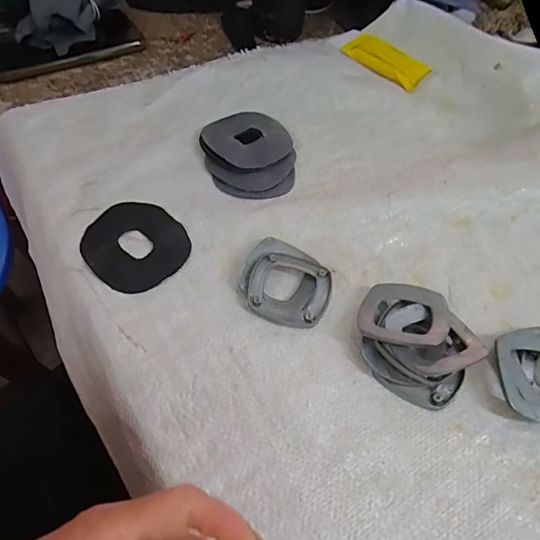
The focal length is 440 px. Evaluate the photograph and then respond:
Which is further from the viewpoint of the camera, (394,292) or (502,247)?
(502,247)

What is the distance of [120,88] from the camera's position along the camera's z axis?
462 millimetres

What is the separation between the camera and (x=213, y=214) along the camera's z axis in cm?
38.2

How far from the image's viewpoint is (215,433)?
28.1 centimetres

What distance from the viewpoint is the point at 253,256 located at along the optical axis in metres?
0.35

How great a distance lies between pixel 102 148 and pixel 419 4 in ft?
1.41

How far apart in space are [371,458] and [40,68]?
1.578 ft

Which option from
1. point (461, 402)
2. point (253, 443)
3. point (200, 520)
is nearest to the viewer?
point (200, 520)

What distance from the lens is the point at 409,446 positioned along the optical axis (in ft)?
0.95

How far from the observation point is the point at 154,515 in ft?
0.61

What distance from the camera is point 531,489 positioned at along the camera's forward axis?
283 millimetres

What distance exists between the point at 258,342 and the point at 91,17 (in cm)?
44.8

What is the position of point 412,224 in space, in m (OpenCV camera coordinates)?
(0.126, -0.040, 0.390)

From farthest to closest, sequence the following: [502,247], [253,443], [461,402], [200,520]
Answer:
[502,247] > [461,402] > [253,443] > [200,520]

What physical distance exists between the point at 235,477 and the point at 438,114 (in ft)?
1.39

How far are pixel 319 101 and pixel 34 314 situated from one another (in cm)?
94.8

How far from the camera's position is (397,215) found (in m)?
0.39

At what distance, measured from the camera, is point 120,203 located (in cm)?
37.1

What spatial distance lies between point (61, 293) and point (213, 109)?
0.24 m

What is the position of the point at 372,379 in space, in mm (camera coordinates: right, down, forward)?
(72, 78, 313)

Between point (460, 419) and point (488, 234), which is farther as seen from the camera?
point (488, 234)

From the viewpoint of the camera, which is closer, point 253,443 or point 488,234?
point 253,443

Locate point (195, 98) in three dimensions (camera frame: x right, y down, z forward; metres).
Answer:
(-0.078, -0.180, 0.461)
